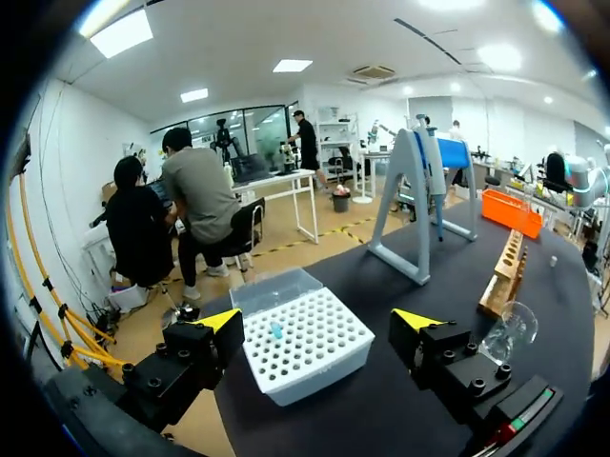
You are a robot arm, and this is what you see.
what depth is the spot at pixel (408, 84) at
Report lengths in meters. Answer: 3.33 m.
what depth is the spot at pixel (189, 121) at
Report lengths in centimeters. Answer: 392 cm.
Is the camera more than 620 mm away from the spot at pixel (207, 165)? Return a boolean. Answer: True
